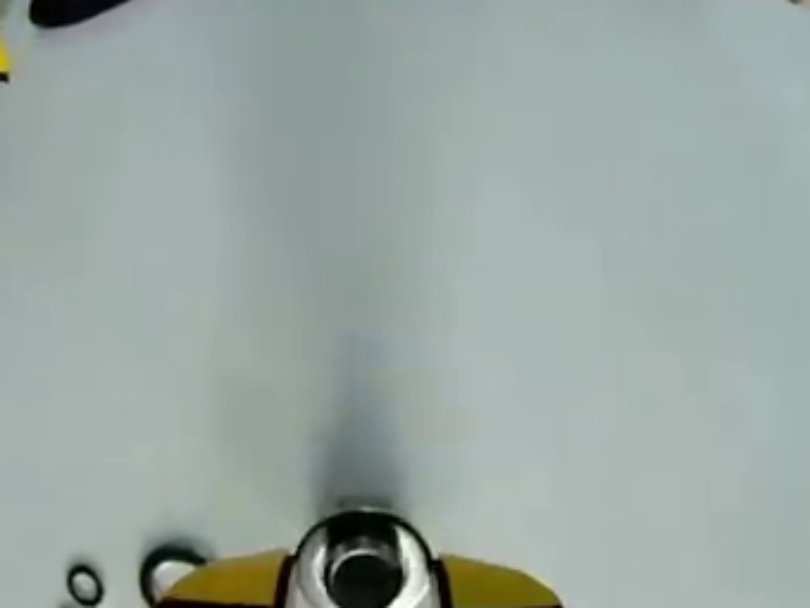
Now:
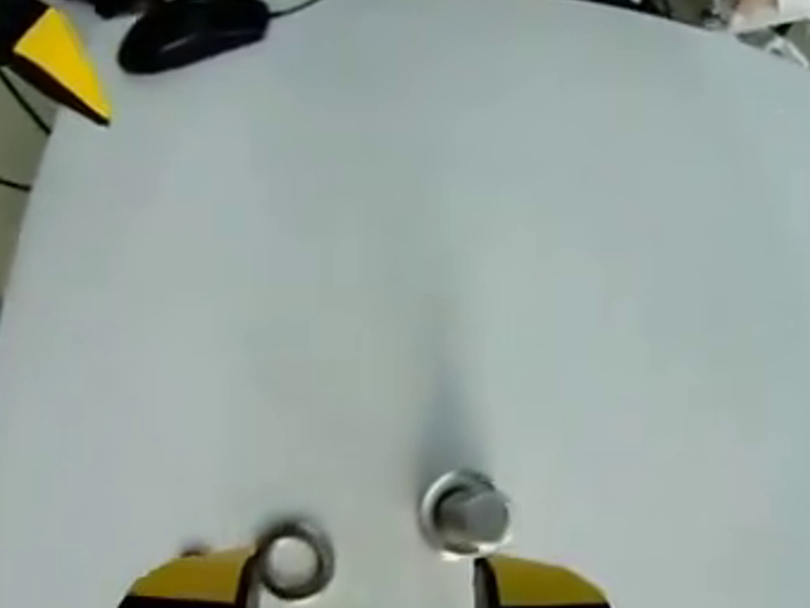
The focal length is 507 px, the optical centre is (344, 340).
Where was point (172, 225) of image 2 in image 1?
[72, 193]
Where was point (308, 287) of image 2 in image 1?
[215, 261]
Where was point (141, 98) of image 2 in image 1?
[54, 52]
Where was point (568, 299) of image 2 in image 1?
[537, 272]
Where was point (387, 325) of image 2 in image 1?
[306, 307]
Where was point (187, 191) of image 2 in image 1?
[90, 154]
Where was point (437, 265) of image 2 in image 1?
[371, 231]
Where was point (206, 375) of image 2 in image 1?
[100, 369]
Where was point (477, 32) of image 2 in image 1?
out of view
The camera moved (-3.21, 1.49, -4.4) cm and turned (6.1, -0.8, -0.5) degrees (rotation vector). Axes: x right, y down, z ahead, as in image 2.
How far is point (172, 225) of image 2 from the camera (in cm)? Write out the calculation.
Match in image 1: (72, 193)
Lens distortion: too large to triangulate
Estimated depth ≈ 26.4 cm
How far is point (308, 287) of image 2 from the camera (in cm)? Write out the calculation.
Match in image 1: (215, 261)
Lens distortion: small
Corrected for the turn = (215, 261) rotated by (-6.1, 0.8, 0.5) degrees = (224, 315)
Parallax in x = 224 − 308 = -84 px
Pixels from centre = 224 − 344 = -120 px
Depth = (focal length × move right − pixels from centre × move ahead) / parallax = (507 × (-3.21) − (-120) × (-4.4)) / (-84) = (-1627.47 − 528) / (-84) = -2155.47 / (-84) = 25.7 cm
